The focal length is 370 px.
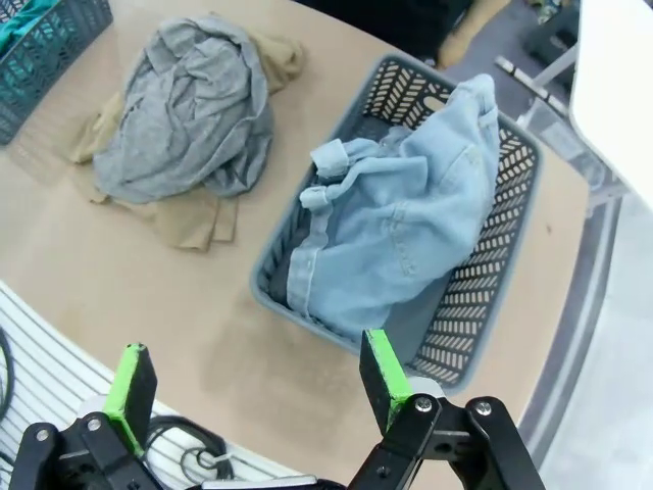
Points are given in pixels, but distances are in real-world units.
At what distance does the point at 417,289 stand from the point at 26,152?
573 millimetres

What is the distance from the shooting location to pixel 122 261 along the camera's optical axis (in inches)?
16.00

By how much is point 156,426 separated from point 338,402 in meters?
0.304

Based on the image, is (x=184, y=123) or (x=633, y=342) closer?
(x=184, y=123)

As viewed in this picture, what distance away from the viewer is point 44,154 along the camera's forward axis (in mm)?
407

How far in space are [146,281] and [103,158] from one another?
15.7 cm

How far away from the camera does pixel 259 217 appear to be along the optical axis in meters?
0.439

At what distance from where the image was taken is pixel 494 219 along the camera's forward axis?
16.48 inches

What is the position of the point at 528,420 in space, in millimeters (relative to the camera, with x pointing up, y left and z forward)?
(-749, -906, 1380)

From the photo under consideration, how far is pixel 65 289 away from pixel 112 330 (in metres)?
0.087

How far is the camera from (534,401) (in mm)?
1398

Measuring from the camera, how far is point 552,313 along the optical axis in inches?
18.78

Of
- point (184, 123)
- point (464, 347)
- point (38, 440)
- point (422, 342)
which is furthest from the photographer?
point (422, 342)

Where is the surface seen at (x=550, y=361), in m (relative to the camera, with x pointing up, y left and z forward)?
(-0.498, -1.030, 1.441)

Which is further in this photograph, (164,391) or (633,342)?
(633,342)

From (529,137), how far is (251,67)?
1.117 feet

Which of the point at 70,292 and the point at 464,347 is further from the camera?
the point at 70,292

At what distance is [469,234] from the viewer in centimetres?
35.2

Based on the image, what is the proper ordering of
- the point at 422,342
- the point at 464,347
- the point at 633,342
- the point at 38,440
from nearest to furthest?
the point at 38,440
the point at 464,347
the point at 422,342
the point at 633,342

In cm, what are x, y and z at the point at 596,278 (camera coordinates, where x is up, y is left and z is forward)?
(-12.4, -136.6, 152.7)

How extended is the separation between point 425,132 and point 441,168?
3.8 cm

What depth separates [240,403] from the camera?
402 millimetres

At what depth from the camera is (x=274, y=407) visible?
0.407 meters
